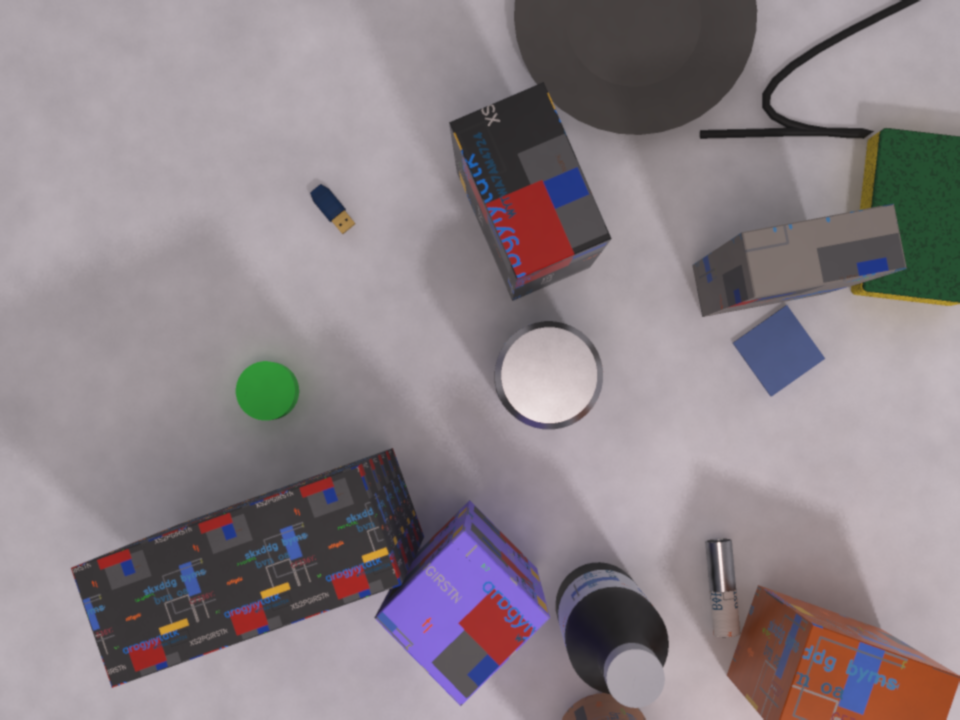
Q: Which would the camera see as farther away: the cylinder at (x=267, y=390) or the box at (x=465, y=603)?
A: the cylinder
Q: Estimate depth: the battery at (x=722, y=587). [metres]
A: 0.870m
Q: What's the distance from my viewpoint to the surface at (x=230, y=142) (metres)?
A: 0.900m
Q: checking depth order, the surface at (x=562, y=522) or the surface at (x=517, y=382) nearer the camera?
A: the surface at (x=517, y=382)
